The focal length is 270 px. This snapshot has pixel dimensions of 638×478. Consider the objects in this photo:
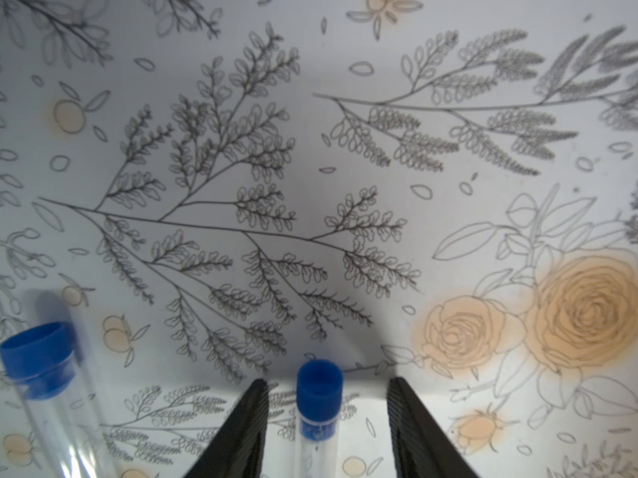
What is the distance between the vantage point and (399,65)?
7.4 centimetres

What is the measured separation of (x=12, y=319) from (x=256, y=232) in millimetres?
93

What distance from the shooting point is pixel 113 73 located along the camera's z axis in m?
0.078

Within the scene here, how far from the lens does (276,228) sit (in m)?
0.086

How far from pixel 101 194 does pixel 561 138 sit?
0.140 m

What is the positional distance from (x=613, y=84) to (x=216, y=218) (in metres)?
0.120

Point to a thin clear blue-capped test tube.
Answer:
(319,418)

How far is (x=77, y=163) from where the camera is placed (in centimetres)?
8.4

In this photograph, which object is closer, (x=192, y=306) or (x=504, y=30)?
(x=504, y=30)

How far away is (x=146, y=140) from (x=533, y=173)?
116 mm

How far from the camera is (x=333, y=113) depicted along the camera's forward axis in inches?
3.05

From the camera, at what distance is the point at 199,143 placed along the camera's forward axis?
0.081 meters

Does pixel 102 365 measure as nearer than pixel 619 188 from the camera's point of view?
No

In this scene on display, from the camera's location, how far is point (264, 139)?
0.262 feet

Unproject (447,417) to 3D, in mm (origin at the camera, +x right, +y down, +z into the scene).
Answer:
(48, 62, 99)

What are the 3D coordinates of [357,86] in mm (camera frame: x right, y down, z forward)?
(11, -40, 76)

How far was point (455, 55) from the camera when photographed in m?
0.073
